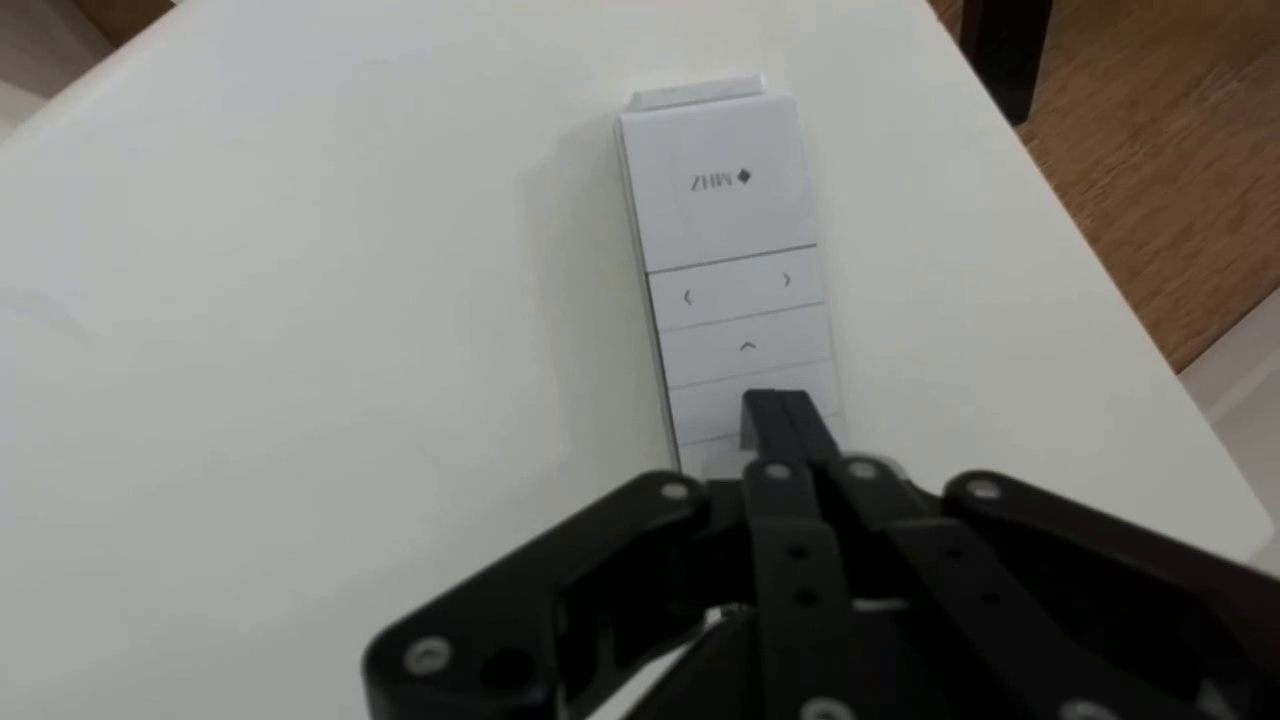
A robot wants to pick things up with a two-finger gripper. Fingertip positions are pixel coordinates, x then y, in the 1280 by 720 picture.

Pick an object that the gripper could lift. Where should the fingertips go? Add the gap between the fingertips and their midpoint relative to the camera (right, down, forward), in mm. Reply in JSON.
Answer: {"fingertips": [[592, 297], [848, 249]], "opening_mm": 66, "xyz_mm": [20, -23, 184]}

